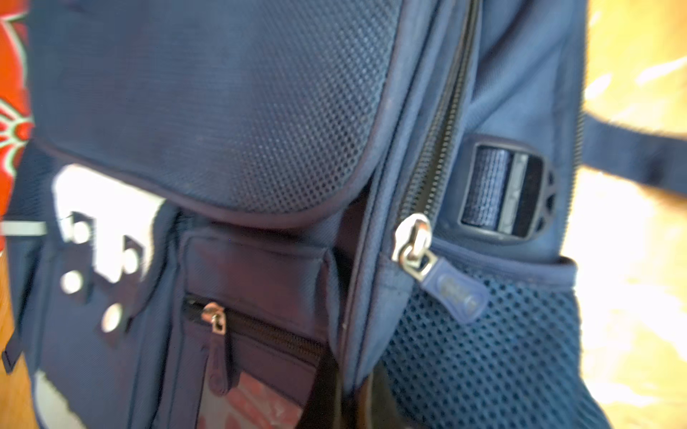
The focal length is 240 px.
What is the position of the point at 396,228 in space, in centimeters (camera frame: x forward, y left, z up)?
(7.1, -1.4, -0.6)

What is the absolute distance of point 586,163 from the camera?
119 millimetres

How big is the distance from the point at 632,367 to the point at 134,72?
0.926 feet

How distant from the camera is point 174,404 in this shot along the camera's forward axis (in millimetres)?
139

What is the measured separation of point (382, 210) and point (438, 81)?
39 mm

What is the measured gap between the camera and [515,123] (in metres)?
0.09

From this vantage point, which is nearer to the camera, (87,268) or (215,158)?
(215,158)

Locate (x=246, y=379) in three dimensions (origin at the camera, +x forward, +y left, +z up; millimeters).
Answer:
(119, 51, -80)

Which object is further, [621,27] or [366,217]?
[621,27]

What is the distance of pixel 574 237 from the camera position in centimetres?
12.4

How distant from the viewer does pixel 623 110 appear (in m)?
0.12

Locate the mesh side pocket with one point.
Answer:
(494, 353)

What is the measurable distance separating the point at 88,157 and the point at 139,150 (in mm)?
45

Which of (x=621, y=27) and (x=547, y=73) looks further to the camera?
(x=621, y=27)

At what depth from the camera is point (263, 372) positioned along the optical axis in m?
0.11

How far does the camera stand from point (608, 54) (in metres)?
0.12

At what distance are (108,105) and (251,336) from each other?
0.13 metres

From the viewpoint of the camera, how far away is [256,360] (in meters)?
0.11
